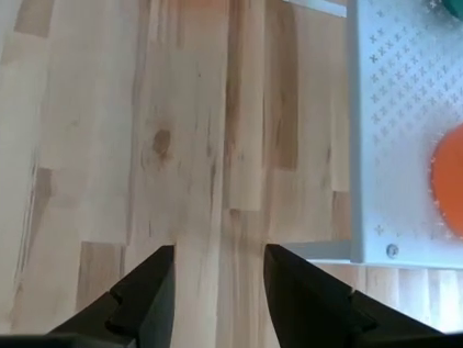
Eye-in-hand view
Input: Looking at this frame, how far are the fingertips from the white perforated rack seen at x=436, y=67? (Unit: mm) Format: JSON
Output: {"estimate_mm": 286}
